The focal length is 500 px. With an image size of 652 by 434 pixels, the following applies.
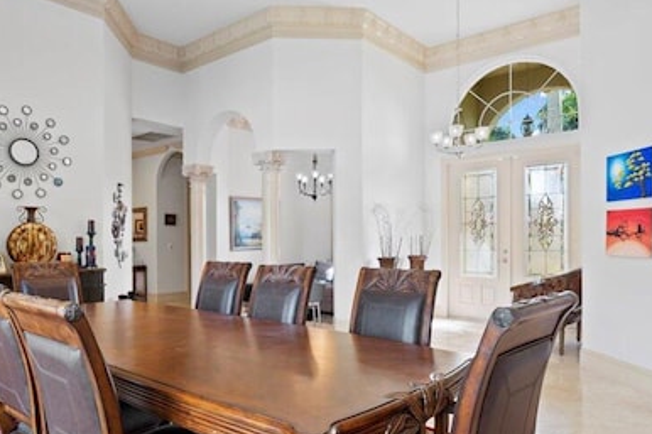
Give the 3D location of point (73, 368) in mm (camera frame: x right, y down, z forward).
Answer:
(-656, 394, 1250)

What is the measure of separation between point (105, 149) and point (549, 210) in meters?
5.43

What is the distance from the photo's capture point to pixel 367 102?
6.28 m

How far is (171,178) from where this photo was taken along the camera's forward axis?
1007 cm

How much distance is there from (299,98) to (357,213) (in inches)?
61.1

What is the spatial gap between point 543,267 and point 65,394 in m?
6.41

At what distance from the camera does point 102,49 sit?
17.1 ft

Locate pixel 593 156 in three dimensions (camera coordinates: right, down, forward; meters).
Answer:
(2.32, -0.52, 4.60)

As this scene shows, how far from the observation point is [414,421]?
141 centimetres

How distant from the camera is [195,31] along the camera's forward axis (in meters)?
6.52

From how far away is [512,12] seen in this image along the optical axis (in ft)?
21.0

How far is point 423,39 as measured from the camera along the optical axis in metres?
7.13

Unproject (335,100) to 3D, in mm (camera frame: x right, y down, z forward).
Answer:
(92, -1403, 6189)

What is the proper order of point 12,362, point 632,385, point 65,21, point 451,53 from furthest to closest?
point 451,53 → point 65,21 → point 632,385 → point 12,362

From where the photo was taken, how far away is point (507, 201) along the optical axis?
275 inches

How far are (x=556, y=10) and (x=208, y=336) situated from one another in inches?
241

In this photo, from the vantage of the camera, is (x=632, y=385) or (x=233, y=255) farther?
(x=233, y=255)

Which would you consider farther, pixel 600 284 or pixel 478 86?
pixel 478 86

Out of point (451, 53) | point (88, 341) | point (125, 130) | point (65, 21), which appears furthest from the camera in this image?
point (451, 53)

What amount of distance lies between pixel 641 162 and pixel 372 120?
308 centimetres

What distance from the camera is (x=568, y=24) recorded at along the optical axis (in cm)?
636

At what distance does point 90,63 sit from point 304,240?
5388mm

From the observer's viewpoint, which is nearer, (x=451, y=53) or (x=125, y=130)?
(x=125, y=130)
